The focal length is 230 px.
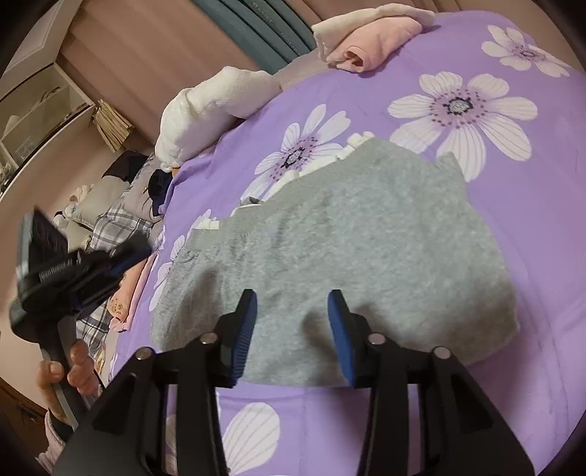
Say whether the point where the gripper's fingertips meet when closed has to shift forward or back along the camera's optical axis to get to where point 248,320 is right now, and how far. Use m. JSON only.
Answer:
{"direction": "back", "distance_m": 0.028}

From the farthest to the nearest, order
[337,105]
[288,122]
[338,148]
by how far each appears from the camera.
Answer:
[288,122]
[337,105]
[338,148]

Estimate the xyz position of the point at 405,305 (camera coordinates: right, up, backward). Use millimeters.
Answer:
(73, -43, -131)

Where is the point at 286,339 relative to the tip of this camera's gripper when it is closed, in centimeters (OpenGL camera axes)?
(-0.8, -4.1, -3.6)

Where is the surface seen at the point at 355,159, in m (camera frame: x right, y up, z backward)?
(0.066, 0.088, -0.228)

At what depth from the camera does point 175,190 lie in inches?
25.56

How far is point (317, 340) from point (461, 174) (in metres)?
0.161

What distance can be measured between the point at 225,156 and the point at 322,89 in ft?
1.037

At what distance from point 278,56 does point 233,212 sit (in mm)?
1153

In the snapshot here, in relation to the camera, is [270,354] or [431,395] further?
[270,354]

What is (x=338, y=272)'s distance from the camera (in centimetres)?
17.8

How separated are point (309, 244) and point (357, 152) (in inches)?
4.63

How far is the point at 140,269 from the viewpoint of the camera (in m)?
0.566

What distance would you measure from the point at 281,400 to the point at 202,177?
0.639 metres

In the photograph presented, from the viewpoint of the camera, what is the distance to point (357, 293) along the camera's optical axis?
0.159 meters

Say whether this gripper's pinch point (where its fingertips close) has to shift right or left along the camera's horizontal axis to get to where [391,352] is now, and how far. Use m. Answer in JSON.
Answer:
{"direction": "right", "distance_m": 0.034}

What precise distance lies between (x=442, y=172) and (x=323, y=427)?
196 millimetres

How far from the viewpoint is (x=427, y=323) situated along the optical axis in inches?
4.39

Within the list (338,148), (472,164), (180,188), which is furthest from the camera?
(180,188)

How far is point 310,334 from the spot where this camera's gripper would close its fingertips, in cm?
4.5

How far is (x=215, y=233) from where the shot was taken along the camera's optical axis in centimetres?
31.9

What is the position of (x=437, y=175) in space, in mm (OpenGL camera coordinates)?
(104, 47, -135)

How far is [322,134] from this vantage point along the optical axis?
361 millimetres

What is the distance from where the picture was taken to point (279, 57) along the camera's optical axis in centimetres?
93.1

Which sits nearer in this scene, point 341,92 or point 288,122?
point 341,92

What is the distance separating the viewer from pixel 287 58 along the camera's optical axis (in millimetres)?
935

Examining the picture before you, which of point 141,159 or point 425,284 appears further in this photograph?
point 141,159
